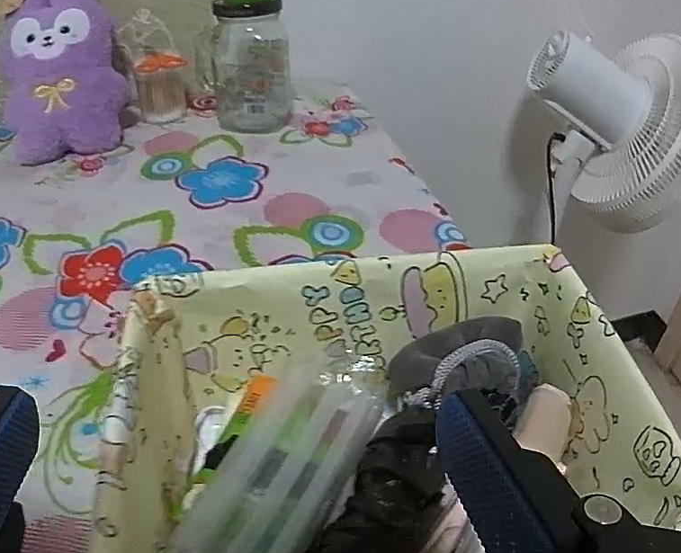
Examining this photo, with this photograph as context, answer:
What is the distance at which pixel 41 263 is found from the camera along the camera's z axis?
1.272ft

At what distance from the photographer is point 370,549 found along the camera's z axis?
0.18 m

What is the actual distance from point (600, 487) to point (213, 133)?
508 mm

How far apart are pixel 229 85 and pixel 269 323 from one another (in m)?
0.38

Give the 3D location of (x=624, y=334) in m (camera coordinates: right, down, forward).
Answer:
(0.756, 0.159, 1.320)

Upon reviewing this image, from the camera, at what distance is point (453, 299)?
25.5cm

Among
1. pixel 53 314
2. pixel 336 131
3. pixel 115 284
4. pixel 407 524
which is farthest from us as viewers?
pixel 336 131

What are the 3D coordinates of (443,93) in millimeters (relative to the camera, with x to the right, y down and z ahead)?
(157, -260, 767)

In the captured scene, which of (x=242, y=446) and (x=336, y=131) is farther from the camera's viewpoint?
(x=336, y=131)

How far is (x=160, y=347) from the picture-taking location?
0.22 m

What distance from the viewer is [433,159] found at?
2.722 feet

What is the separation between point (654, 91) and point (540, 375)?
0.57 metres

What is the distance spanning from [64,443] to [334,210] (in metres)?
0.28

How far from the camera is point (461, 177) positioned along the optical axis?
2.831ft

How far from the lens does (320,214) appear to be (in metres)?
0.45

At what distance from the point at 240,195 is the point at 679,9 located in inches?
33.97

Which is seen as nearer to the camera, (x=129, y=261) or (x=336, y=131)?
(x=129, y=261)

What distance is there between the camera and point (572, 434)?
0.23 meters

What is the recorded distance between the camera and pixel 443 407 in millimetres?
119

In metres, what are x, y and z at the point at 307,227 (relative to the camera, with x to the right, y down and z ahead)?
(-0.026, -0.039, 0.436)

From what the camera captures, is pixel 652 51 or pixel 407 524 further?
pixel 652 51

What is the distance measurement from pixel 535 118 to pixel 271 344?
0.74m

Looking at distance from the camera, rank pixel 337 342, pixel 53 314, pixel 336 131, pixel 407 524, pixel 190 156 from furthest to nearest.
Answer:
pixel 336 131 > pixel 190 156 > pixel 53 314 > pixel 337 342 > pixel 407 524
